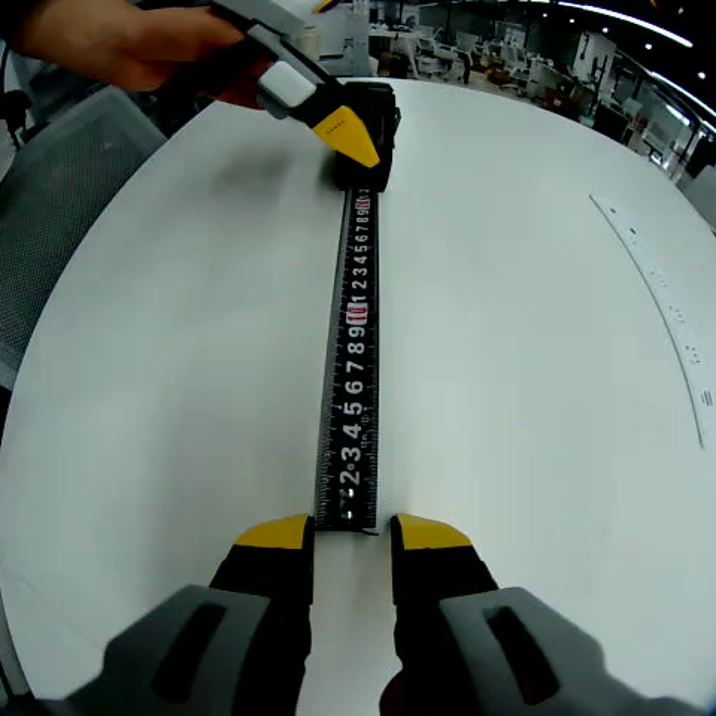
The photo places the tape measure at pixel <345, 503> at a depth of 117mm.
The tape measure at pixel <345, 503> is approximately 24mm in width.
